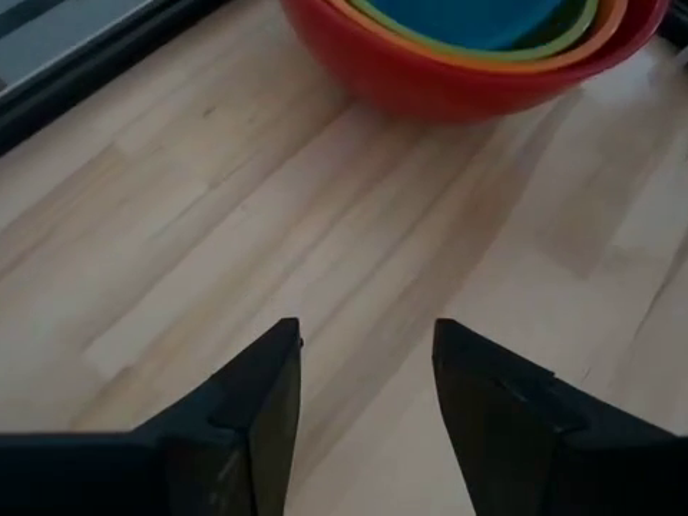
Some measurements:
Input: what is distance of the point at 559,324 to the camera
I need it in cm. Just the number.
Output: 31.2
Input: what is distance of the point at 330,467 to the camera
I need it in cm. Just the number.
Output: 25.5
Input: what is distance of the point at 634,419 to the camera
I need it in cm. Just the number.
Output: 6.4
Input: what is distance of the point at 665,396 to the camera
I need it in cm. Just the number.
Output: 30.6
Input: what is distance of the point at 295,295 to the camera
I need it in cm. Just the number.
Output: 28.8
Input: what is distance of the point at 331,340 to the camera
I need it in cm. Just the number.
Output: 28.1
